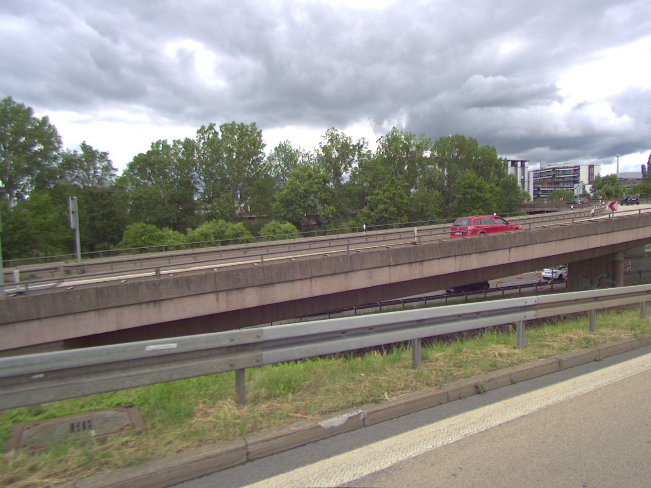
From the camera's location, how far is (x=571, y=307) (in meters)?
5.91

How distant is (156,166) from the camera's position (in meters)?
61.7

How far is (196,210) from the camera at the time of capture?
218ft

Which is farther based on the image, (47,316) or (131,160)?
(131,160)

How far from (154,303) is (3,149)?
2405 inches

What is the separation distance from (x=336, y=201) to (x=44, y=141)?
41.5m

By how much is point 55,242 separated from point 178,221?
18860 millimetres

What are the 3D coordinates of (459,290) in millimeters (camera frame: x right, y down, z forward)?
(10821, 3543, 31641)

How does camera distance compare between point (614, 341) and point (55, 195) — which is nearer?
point (614, 341)

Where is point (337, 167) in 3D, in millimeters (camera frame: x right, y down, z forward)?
(2297, -13259, 72519)

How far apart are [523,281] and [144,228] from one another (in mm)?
44611

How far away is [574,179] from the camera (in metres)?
63.3

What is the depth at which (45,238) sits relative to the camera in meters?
51.5

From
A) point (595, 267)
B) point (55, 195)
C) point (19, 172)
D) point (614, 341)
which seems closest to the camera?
point (614, 341)

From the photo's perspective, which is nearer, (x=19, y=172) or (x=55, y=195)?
(x=19, y=172)

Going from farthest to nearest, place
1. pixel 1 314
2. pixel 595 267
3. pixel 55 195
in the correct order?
pixel 55 195 > pixel 595 267 > pixel 1 314

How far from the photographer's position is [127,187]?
59730mm

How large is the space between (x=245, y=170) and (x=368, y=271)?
5550 centimetres

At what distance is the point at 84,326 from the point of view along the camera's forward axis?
10.8 m

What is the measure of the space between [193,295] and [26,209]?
175ft

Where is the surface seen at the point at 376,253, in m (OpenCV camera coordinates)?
(1.80, 0.33, 14.04)

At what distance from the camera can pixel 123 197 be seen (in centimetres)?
6308

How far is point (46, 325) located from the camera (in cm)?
1047
